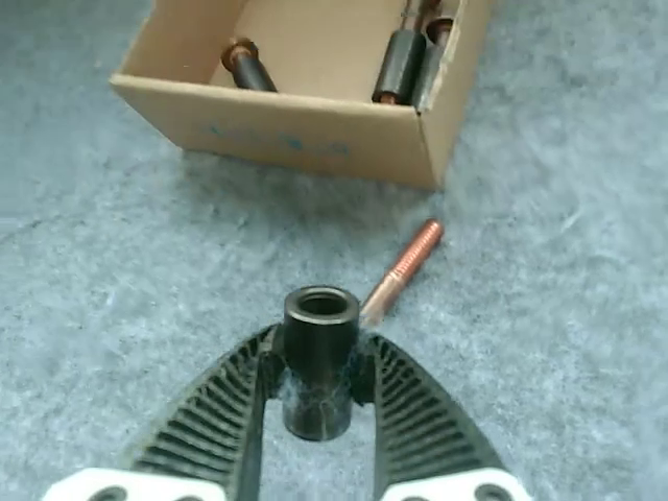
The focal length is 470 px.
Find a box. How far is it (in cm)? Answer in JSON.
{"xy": [304, 129], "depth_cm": 19.5}
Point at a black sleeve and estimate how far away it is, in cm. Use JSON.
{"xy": [315, 360], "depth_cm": 10.9}
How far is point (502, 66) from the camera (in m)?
0.219
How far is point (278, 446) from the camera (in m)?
0.190
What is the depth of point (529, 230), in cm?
18.8
